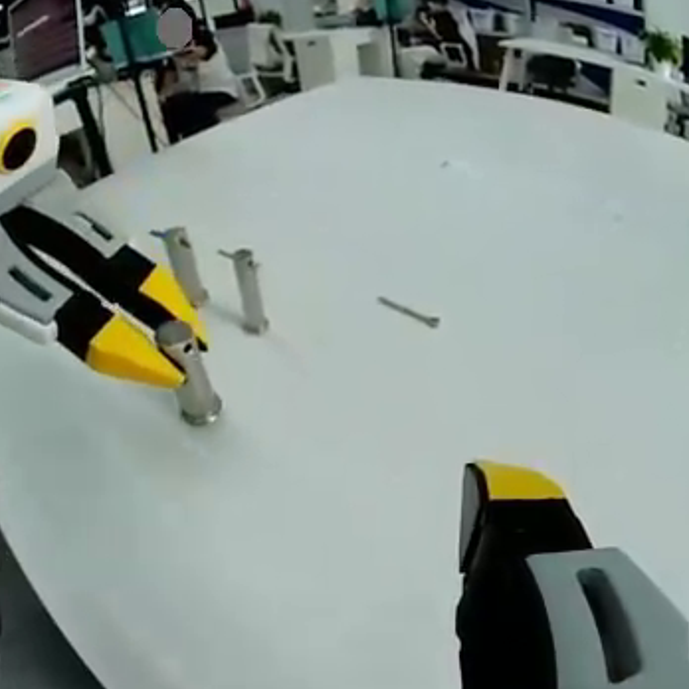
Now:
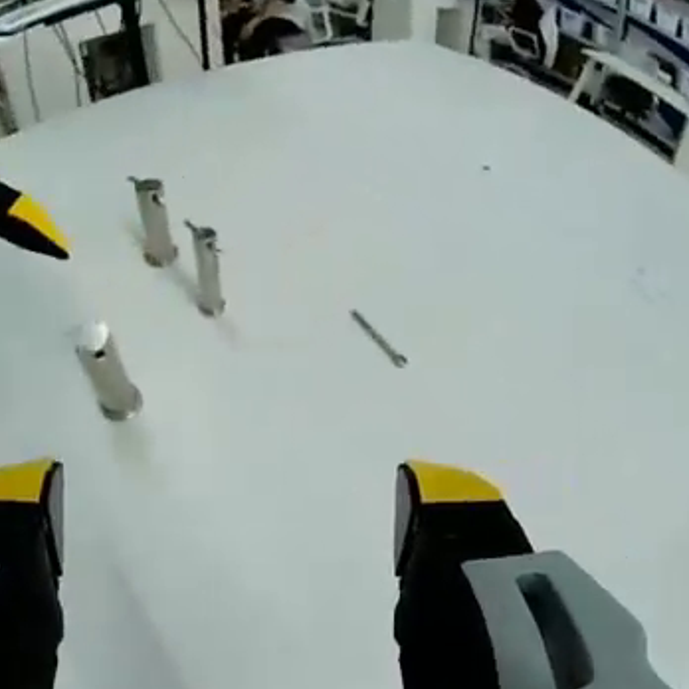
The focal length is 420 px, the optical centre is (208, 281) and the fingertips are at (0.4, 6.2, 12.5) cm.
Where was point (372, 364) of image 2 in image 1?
[410, 334]
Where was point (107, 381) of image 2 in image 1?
[190, 388]
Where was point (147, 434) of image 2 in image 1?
[232, 433]
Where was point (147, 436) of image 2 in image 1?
[232, 435]
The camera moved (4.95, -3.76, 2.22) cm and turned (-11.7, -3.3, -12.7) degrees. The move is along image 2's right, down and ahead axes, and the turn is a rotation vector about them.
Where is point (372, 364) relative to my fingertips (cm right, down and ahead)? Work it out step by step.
Match in image 1: (410, 334)
Lens distortion: large, but it mostly cancels out here
With the camera's turn undone = (410, 334) rotated by (11.7, 3.3, 12.7) degrees = (430, 295)
Shift in y = 295 - 364 = -69 px
Pixels from centre = 295 - 281 = 14 px
Depth = (focal length × move down - pixels from centre × move ahead) / shift = (420 × (-3.76) - 14 × 2.22) / (-69) = (-1579.2 - 31.08) / (-69) = -1610.28 / (-69) = 23.3 cm
Right of the camera ≈ 9.7 cm
Down from the camera ≈ 4.9 cm
From the fingertips = (right, down, depth) - fingertips = (9.7, 4.9, 23.3) - (0.4, 6.2, 12.5) = (9.3, -1.3, 10.8) cm
If I closed now, would that point be between the fingertips? no
